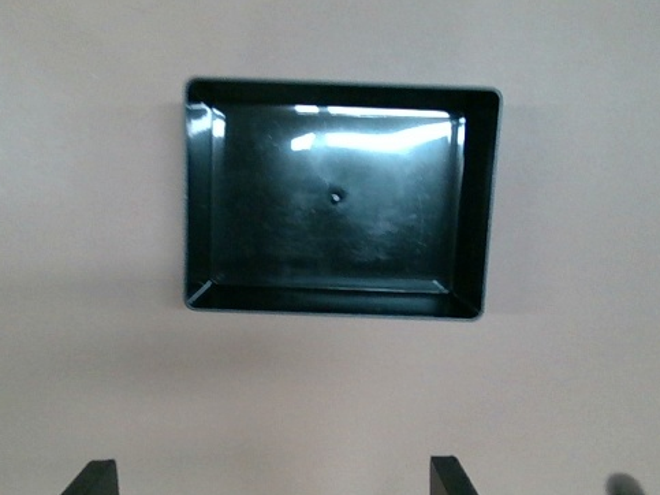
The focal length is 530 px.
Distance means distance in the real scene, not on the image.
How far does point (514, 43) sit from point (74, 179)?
552 mm

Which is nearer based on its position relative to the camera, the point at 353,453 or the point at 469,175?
the point at 469,175

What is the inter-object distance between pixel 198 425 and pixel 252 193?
12.33 inches

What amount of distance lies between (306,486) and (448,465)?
24.34 inches

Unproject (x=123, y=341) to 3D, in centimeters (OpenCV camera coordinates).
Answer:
(-26.8, 12.1, 66.9)

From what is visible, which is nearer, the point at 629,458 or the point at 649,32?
the point at 649,32

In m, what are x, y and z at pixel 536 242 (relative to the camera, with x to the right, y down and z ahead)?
(0.252, -0.005, 0.657)

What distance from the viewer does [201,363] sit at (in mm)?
673

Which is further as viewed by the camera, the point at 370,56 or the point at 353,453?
the point at 353,453

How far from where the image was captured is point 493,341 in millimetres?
671

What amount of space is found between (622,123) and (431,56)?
0.24m

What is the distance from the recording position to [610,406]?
2.236 feet

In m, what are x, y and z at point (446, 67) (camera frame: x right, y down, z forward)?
(0.135, -0.210, 0.634)

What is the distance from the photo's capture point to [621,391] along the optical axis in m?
0.68

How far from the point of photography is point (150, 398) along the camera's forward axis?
0.68 meters

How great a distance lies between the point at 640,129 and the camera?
0.64m

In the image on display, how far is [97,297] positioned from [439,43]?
0.52 meters

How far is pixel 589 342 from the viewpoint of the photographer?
26.45 inches

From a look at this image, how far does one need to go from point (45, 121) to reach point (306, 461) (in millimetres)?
544

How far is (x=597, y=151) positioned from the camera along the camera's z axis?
64.5 centimetres

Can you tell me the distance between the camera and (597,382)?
0.68 m
